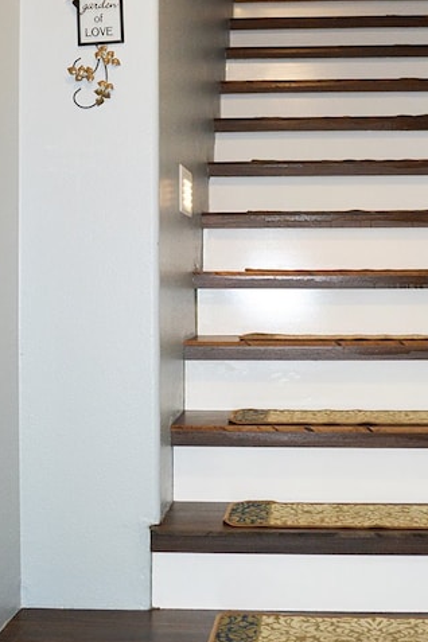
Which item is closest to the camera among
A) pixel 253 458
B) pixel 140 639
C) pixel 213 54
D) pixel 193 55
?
pixel 140 639

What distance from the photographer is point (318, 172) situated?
3288 mm

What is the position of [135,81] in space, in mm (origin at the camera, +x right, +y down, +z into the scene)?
(-175, -533, 2180)

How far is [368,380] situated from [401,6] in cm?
240

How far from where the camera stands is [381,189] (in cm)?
330

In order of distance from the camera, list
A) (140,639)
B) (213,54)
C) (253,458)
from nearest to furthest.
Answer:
(140,639) < (253,458) < (213,54)

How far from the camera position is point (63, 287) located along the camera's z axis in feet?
7.21

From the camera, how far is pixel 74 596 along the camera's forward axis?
2226 mm

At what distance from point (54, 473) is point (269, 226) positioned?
123cm

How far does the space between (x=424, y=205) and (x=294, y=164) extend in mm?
460

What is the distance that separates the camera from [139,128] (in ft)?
7.15

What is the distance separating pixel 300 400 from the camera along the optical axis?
270 cm

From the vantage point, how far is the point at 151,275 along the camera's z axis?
2.19 metres

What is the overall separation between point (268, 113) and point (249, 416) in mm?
1569

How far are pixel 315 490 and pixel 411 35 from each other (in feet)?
8.04

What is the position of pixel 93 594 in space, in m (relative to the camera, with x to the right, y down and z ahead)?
(-0.26, 0.60, 2.22)

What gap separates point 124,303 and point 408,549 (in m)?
0.81

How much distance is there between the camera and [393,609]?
7.13 ft

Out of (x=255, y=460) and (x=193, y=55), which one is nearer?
(x=255, y=460)

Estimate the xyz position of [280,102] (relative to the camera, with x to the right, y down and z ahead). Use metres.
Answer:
(0.26, -0.83, 3.75)

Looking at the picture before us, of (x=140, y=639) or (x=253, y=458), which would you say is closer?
(x=140, y=639)

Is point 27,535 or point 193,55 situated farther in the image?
point 193,55

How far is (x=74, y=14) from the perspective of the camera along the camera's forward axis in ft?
7.13
